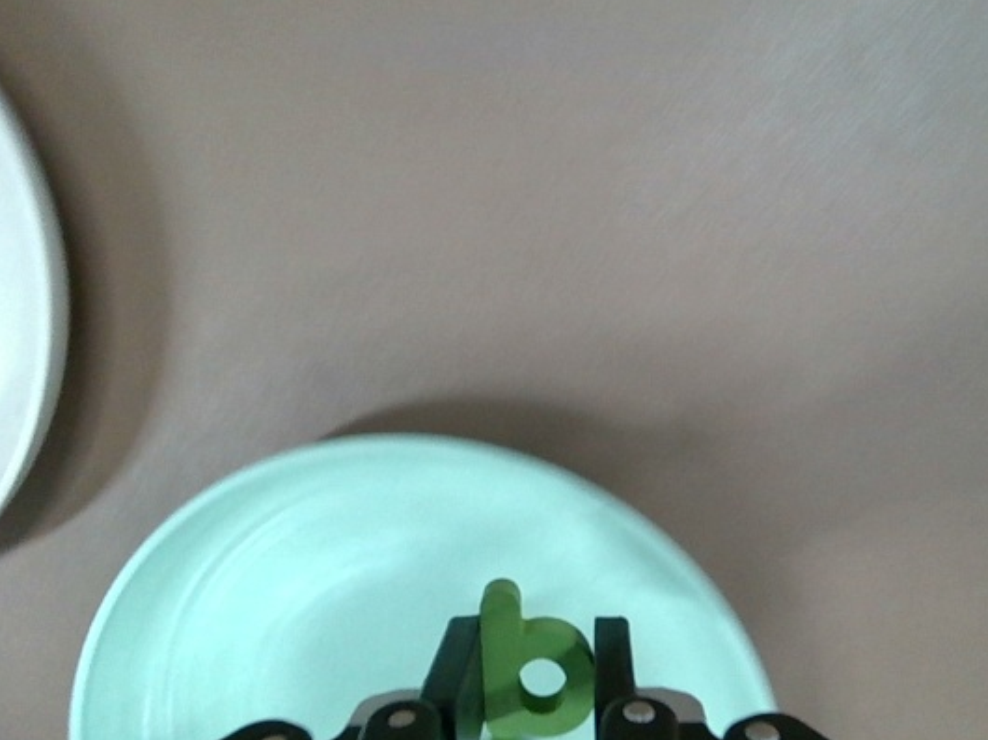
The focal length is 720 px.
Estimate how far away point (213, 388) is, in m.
0.215
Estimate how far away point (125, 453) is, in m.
0.221
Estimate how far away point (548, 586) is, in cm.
21.0
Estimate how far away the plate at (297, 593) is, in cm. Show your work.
Physical size ≈ 17.2 cm
Edges: (84, 645), (694, 564)
Size in pixels = √((694 − 84)² + (645 − 564)²) = 615 px
Depth = focal length × physical size ÷ size in pixels = 720 × 17.2 ÷ 615 = 20.1 cm
